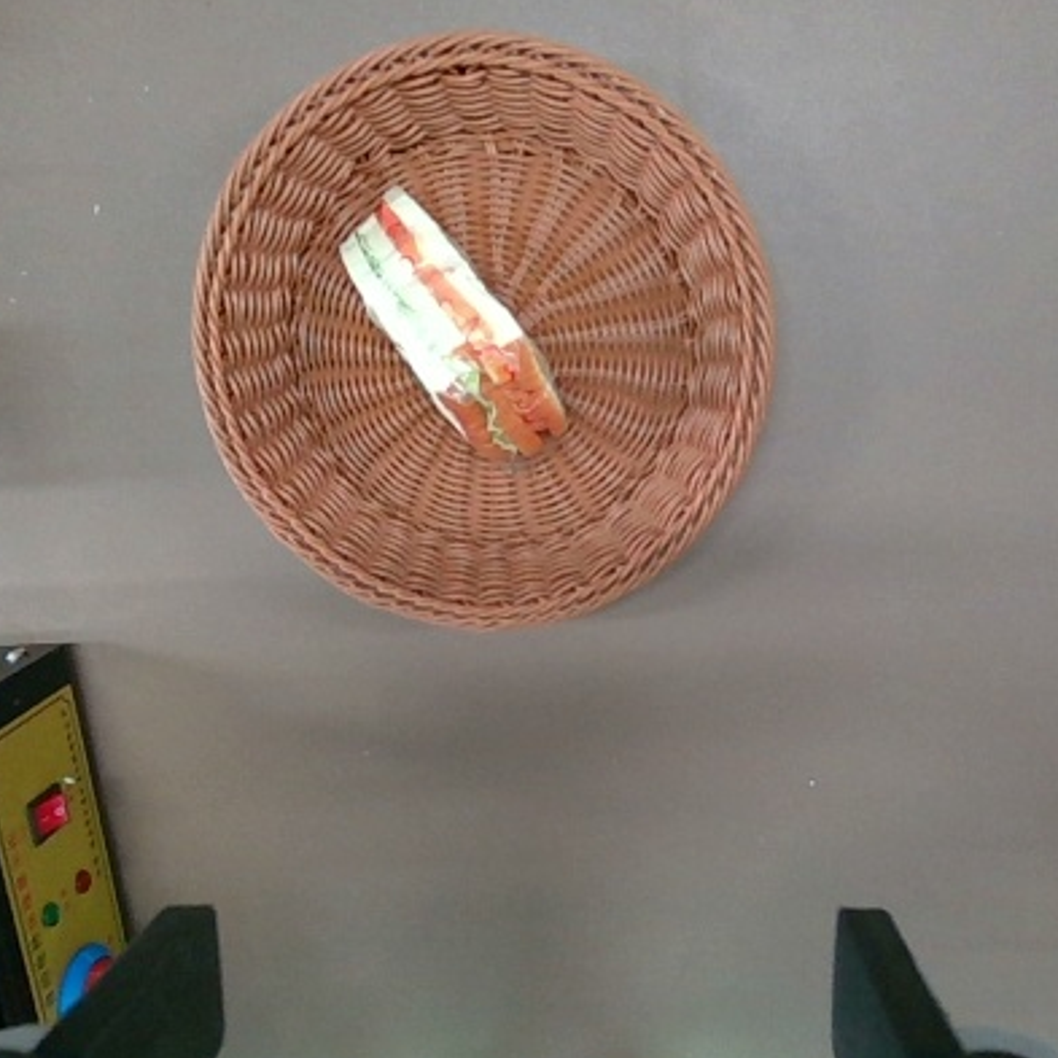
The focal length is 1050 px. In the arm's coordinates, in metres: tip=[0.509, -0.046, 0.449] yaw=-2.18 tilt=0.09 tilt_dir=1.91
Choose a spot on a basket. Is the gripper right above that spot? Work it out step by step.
Basket: at (650, 453)
Going straight down, the gripper lands at: (625, 502)
Error right in the picture: about 0.014 m
Error up in the picture: about 0.027 m
Picture right, in the arm's axes = (cos(yaw), sin(yaw)) = (cos(-2.18), sin(-2.18)) = (-0.572, -0.820)
Picture up, in the arm's axes = (-sin(yaw), cos(yaw)) = (0.820, -0.572)
Move = error right * picture right + error up * picture up = 0.014 * (-0.572, -0.820) + 0.027 * (0.820, -0.572) = (0.014, -0.027) m
New position = tip + move = (0.509, -0.046) + (0.014, -0.027) = (0.523, -0.073) m
Distance to move = sqrt(0.014^2 + (-0.027)^2) = 0.030 m
Lined up (within 0.02 m)? 0.030 >= 0.02, so no
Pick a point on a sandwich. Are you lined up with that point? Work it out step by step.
Sandwich: at (453, 324)
Going straight down, the gripper lands at: (625, 502)
Error right in the picture: about -0.073 m
Error up in the picture: about 0.096 m
Picture right, in the arm's axes = (cos(yaw), sin(yaw)) = (cos(-2.18), sin(-2.18)) = (-0.572, -0.820)
Picture up, in the arm's axes = (-sin(yaw), cos(yaw)) = (0.820, -0.572)
Move = error right * picture right + error up * picture up = -0.073 * (-0.572, -0.820) + 0.096 * (0.820, -0.572) = (0.120, 0.005) m
New position = tip + move = (0.509, -0.046) + (0.120, 0.005) = (0.629, -0.041) m
Distance to move = sqrt(0.120^2 + 0.005^2) = 0.120 m
Lined up (within 0.02 m)? 0.120 >= 0.02, so no
